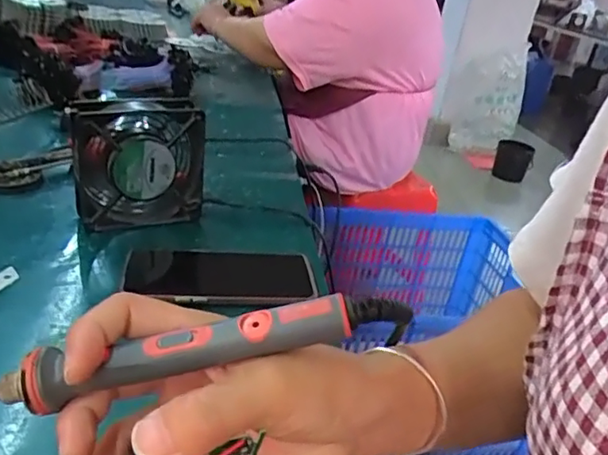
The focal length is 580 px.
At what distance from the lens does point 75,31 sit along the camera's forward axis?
116.3 centimetres

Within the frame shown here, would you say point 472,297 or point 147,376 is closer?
point 147,376

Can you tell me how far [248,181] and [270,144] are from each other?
0.444 ft

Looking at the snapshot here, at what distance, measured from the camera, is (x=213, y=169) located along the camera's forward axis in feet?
2.399

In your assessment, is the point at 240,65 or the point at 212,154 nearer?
the point at 212,154

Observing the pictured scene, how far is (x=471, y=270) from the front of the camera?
1.544 metres

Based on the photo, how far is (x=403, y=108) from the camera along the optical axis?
1.332 meters

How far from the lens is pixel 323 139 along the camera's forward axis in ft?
4.533

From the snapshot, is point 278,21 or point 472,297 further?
point 472,297

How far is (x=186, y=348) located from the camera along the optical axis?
235mm

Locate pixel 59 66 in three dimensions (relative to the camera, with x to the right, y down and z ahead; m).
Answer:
(-0.366, -0.241, 0.856)

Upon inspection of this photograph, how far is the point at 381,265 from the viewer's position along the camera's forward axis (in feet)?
4.927

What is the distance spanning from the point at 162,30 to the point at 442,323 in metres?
1.114

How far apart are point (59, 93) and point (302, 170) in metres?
0.401

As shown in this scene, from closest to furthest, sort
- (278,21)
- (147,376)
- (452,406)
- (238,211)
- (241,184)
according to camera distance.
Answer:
(147,376) → (452,406) → (238,211) → (241,184) → (278,21)

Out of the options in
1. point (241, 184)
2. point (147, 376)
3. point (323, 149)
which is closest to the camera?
point (147, 376)

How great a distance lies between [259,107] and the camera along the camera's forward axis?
3.412ft

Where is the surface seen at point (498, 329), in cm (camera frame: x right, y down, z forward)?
(12.1, 6.3, 35.9)

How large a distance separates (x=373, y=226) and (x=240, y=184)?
0.767 meters

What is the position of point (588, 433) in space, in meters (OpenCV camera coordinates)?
(0.104, 0.076, 0.212)

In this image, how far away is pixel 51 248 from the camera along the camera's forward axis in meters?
0.531

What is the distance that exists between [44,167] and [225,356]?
50.8 cm

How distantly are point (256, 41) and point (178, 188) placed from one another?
40.05 inches
